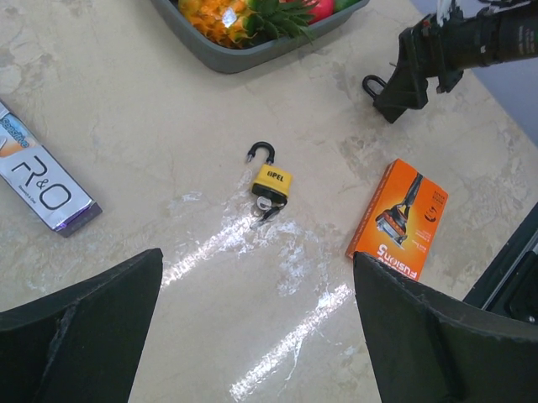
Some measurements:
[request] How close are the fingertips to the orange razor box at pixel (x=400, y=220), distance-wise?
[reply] Roughly 14.2 inches
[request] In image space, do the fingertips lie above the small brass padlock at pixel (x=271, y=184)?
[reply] No
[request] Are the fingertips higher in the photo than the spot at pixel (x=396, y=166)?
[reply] No
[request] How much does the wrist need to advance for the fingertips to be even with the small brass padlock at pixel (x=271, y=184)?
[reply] Roughly 8.4 inches
